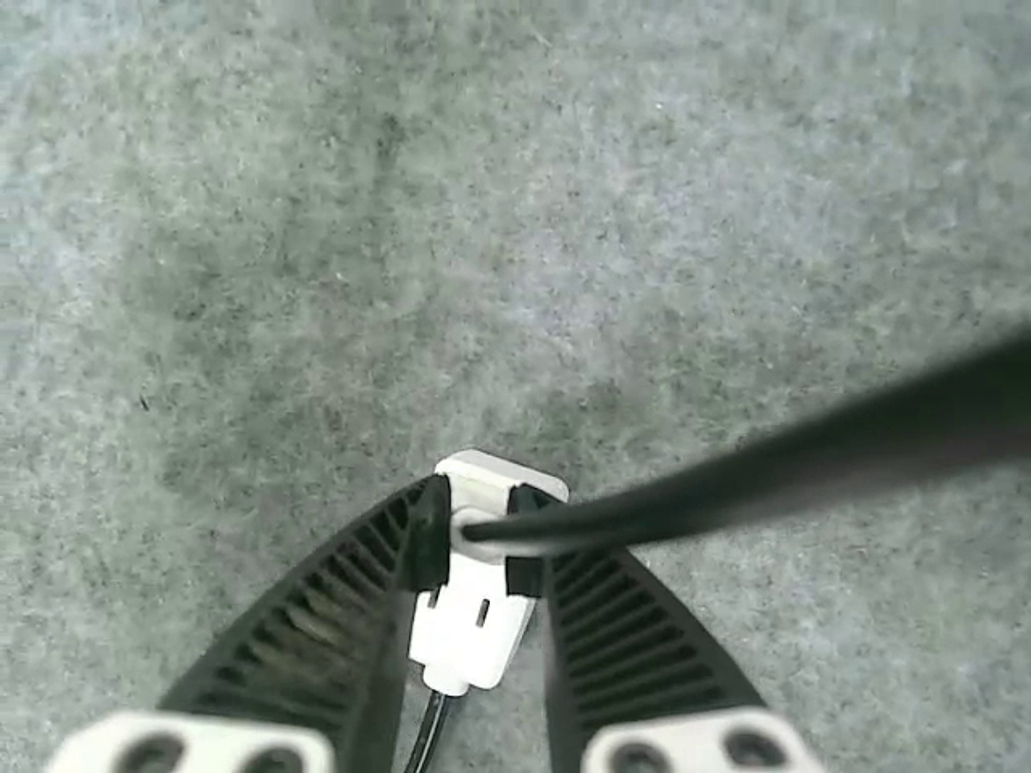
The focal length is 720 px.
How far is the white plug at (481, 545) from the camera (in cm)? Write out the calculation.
Actual size ≈ 5.8 cm
Endpoints: (436, 691), (508, 462)
Size in pixels = √((508 - 436)² + (691 - 462)²) = 240 px
Distance from the camera = focal length · actual size / size in pixels = 720 · 5.8 / 240 = 17.4 cm
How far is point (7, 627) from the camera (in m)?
0.207
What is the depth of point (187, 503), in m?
0.197
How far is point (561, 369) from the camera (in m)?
0.179
